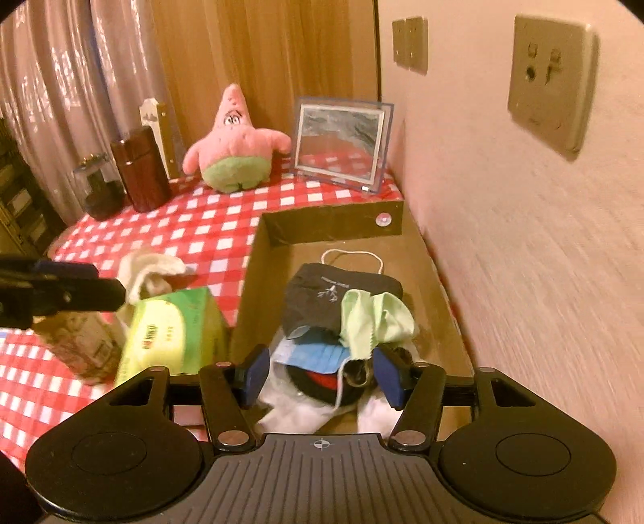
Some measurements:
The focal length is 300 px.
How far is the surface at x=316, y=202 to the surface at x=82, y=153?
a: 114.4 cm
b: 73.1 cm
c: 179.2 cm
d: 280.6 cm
c: 179.2 cm
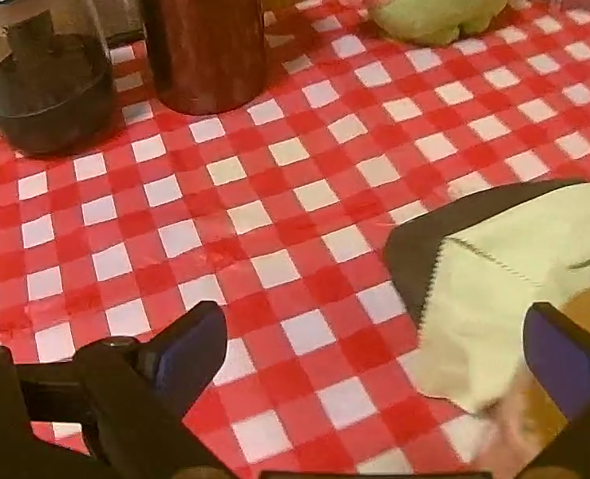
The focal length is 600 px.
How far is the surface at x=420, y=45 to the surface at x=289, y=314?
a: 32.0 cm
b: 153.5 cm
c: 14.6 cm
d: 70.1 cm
a: 32.0 cm
